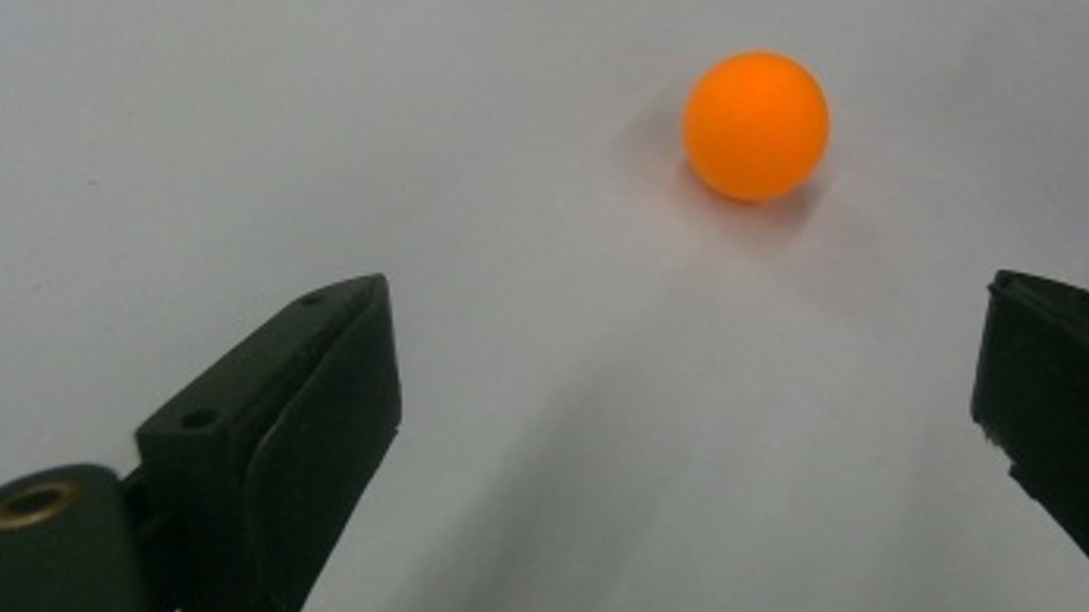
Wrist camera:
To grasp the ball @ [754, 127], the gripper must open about 3.8 centimeters.
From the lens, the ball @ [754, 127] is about 17.2 centimeters away.
